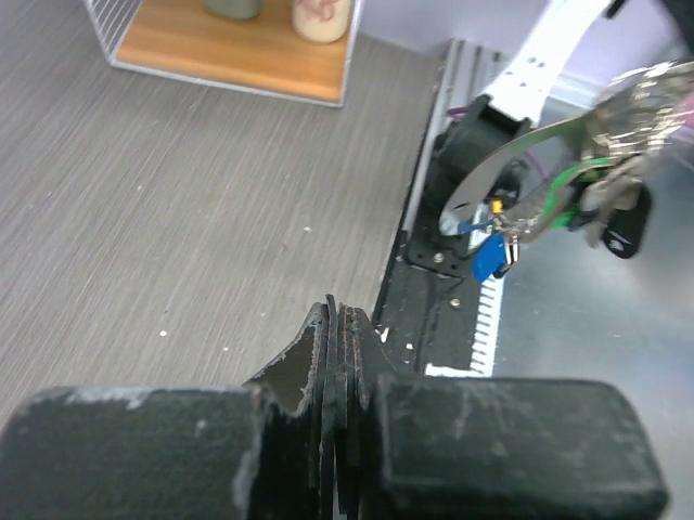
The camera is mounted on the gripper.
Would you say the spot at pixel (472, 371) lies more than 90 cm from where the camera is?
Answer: No.
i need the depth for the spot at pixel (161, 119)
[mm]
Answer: The spot at pixel (161, 119) sits 519 mm from the camera.
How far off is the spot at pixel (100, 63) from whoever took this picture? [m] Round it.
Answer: The camera sees the spot at pixel (100, 63) at a depth of 0.54 m.
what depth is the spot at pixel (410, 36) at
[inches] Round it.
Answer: From where the picture was taken, the spot at pixel (410, 36) is about 25 in away.
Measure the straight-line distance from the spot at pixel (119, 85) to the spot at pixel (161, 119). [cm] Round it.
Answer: A string stretched from the spot at pixel (119, 85) to the spot at pixel (161, 119) would measure 8 cm.
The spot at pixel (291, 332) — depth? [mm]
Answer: Along the camera's viewing axis, the spot at pixel (291, 332) is 432 mm out.
